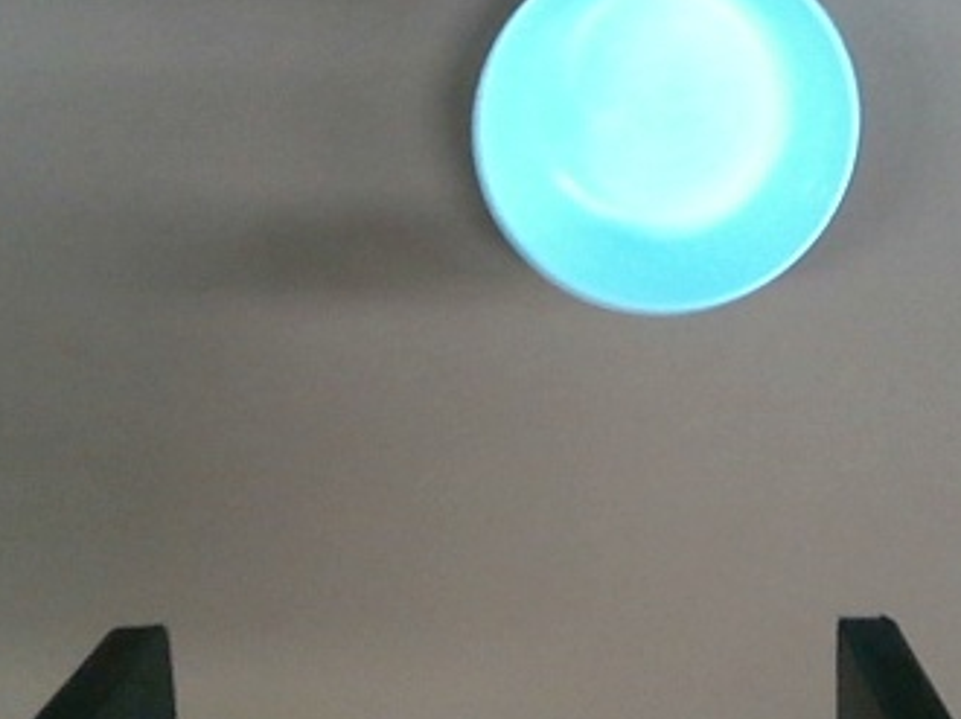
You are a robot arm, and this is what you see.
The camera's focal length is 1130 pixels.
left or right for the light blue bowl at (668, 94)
right
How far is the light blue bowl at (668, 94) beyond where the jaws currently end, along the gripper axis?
about 23.2 cm
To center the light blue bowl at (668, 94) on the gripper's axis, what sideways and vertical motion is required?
right by 4.3 cm / up by 8.0 cm
